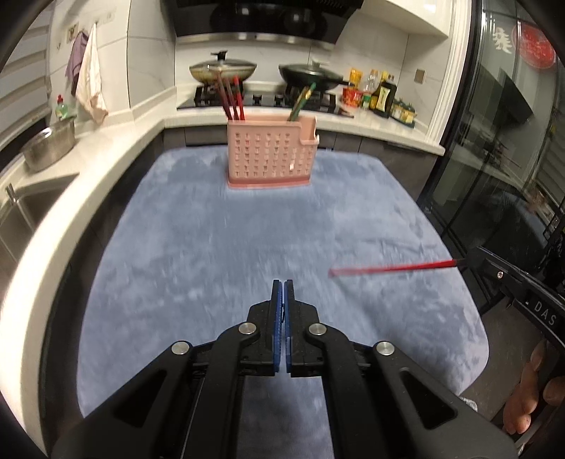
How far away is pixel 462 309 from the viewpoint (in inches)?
11.25

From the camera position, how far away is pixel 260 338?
7.9 cm

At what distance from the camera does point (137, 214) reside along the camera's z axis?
36.2cm

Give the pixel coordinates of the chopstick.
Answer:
(391, 268)

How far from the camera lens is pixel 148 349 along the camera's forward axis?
20.6 centimetres

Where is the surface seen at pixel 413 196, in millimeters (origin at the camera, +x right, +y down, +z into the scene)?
(764, -194, 1102)

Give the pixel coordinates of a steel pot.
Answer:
(49, 148)

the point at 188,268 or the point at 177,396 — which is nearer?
the point at 177,396

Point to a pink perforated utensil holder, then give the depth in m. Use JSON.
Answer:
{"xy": [269, 155], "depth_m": 0.412}

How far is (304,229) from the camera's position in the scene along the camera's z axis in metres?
0.387

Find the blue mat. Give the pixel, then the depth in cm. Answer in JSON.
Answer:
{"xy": [198, 254], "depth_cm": 32.1}

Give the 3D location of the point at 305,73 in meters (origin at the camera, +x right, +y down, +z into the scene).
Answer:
(0.099, -0.681, 0.774)

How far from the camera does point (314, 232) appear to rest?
1.262 feet

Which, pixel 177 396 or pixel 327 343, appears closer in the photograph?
pixel 177 396

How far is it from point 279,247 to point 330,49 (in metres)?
1.250

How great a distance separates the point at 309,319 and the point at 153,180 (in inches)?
19.59

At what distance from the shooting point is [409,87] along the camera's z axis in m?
1.013

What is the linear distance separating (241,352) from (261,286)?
230 mm

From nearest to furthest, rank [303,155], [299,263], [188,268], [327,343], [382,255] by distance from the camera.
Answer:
1. [327,343]
2. [188,268]
3. [299,263]
4. [382,255]
5. [303,155]

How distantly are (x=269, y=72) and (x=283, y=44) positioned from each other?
202 mm

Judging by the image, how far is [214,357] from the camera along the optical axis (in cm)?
6.3
